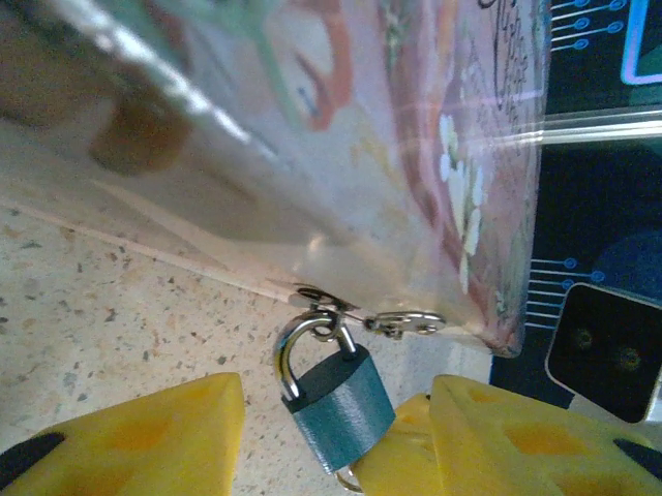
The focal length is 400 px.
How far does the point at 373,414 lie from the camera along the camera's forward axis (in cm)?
10.8

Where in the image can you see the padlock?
[339,395]

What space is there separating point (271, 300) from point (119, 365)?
6.5 centimetres

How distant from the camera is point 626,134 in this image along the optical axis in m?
0.67

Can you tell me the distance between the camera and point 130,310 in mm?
113

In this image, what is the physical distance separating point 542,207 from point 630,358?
640 mm

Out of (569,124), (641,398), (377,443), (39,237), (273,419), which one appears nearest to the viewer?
(39,237)

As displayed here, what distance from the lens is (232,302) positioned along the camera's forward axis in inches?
5.74

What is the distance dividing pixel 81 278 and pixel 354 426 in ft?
0.26

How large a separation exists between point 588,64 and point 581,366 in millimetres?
626

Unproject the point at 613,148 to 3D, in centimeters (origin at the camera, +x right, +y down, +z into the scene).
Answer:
(49.1, -17.2, 69.1)

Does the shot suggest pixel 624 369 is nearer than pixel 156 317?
No

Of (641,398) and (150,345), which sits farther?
(641,398)

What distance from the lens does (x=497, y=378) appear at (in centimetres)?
64.6

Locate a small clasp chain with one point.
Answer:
(409, 324)

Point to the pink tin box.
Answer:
[341,134]

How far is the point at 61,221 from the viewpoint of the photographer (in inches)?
3.80

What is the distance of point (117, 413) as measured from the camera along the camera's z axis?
7.0 centimetres

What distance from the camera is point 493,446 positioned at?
0.06 metres

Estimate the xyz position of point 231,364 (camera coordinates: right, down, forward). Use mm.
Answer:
(-37, 43, 147)
